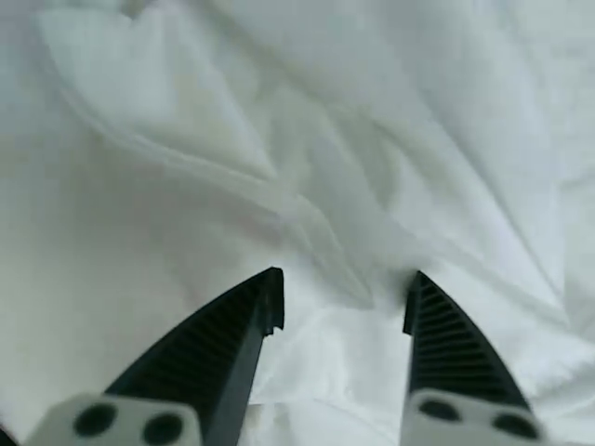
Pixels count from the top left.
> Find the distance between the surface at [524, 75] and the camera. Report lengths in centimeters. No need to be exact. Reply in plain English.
I'd say 14 centimetres.
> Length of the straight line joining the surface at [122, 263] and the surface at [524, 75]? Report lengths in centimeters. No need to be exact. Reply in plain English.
They're about 15 centimetres apart.
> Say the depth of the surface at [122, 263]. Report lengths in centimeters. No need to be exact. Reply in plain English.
Approximately 15 centimetres.
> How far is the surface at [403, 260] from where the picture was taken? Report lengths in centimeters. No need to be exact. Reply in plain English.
15 centimetres.
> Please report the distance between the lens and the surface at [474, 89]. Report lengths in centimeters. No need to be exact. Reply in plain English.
I'd say 14 centimetres.
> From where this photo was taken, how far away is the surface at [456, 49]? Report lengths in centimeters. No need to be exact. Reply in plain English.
It's 13 centimetres away.
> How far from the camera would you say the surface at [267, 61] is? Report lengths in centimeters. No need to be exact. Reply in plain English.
Estimated at 13 centimetres.
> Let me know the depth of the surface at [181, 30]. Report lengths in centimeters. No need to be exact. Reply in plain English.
Estimated at 13 centimetres.
